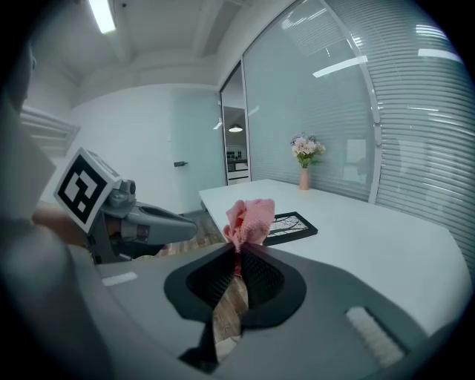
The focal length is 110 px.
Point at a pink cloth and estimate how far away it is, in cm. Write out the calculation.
Location: (251, 218)
Endpoints: (228, 219), (262, 242)
Size in pixels = √((262 − 228)² + (242 − 219)²) = 41 px
True size ≈ 4.5 cm
Distance from the camera = focal length × true size ÷ size in pixels = 110 × 4.5 ÷ 41 = 12.1 cm
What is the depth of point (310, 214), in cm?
34.3
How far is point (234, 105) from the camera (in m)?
2.067
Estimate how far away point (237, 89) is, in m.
1.730
